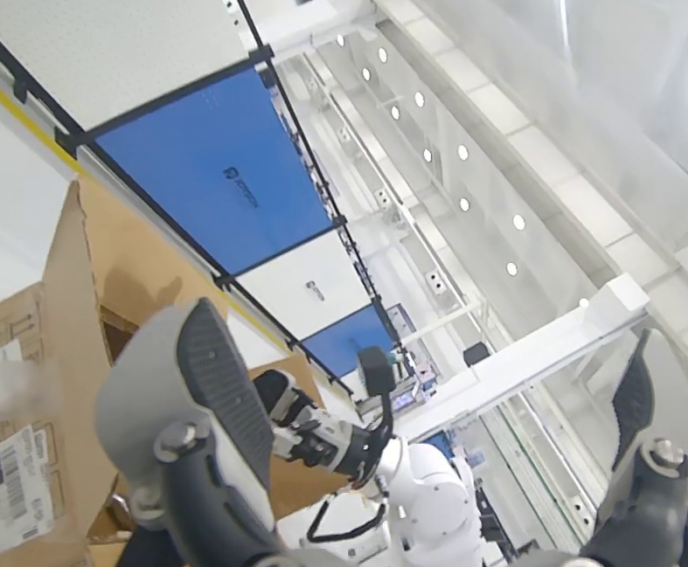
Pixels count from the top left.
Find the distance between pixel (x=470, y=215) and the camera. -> 7290 millimetres
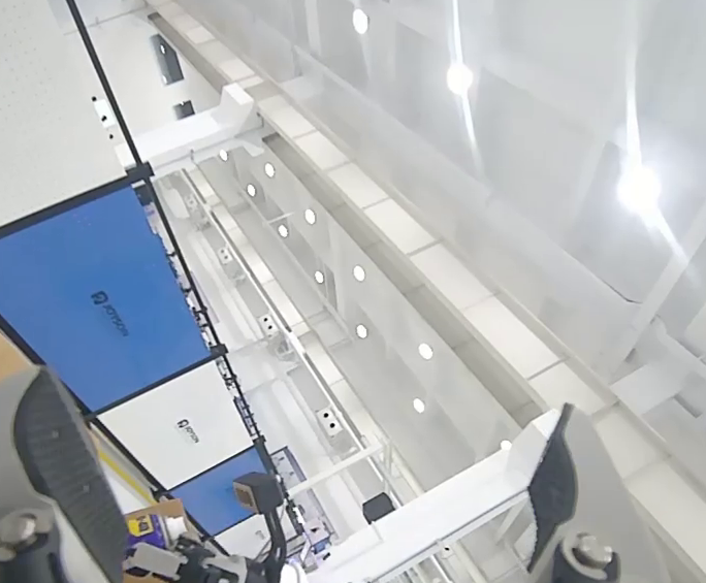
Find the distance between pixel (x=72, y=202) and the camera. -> 2390 millimetres
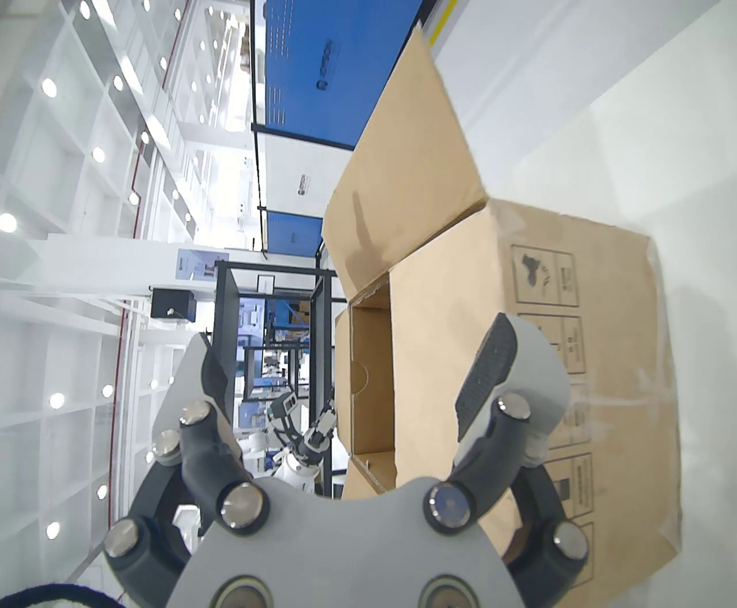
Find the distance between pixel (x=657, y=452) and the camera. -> 173 millimetres
